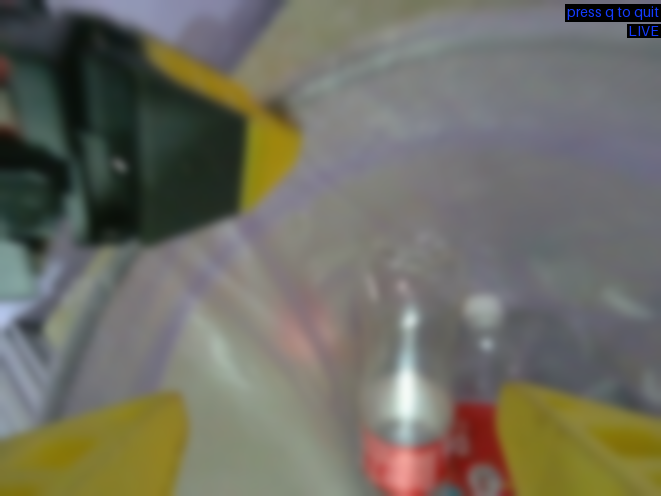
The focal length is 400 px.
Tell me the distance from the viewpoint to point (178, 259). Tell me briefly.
179 millimeters from the camera.
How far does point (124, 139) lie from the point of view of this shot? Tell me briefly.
It's about 120 millimeters away.
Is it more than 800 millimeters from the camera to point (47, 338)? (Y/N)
N
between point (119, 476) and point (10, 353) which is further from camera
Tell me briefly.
My answer is point (10, 353).
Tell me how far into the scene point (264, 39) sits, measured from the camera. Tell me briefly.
About 636 millimeters from the camera.
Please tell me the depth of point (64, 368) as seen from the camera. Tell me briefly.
It's 145 millimeters away.
